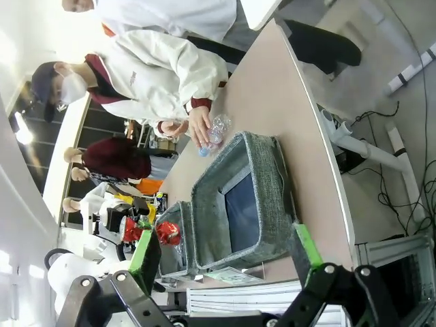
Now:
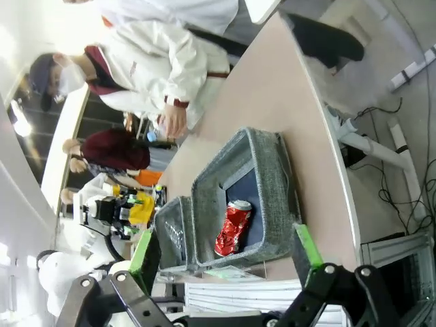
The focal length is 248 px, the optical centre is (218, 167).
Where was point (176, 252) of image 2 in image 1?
[176, 257]
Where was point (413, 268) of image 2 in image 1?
[414, 269]
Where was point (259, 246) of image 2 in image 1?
[256, 246]
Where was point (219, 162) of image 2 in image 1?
[217, 166]
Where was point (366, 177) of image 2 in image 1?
[365, 181]
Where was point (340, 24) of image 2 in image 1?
[338, 30]
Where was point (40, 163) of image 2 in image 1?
[42, 171]
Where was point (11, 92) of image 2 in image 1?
[13, 100]
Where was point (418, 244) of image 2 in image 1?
[418, 245]
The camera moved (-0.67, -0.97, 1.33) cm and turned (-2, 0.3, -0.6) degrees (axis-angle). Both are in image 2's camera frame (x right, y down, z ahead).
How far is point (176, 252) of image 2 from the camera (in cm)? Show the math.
Match in image 1: (176, 257)
Lens distortion: too large to triangulate
Depth by eye: about 89.6 cm
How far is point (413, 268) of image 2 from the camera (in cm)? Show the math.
Match in image 1: (414, 269)
Lens distortion: too large to triangulate
Depth by eye: about 60.6 cm
